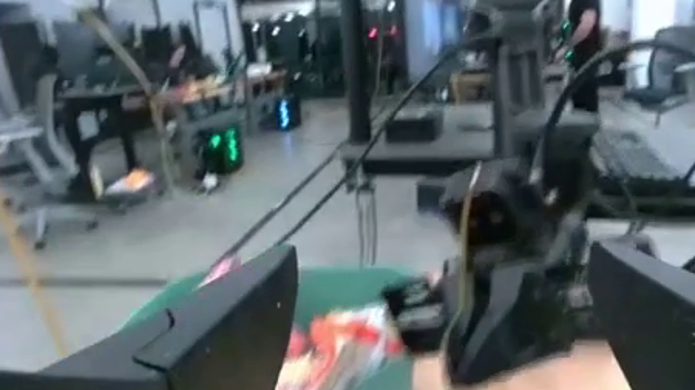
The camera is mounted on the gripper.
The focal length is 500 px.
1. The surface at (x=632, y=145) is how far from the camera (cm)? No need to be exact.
97
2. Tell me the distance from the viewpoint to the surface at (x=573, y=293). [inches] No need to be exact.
11
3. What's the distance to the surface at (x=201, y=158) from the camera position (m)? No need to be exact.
4.70
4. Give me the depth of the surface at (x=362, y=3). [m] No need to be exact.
0.99
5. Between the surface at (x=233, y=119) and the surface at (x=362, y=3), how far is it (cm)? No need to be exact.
436
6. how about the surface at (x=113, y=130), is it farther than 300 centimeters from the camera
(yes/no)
Yes.
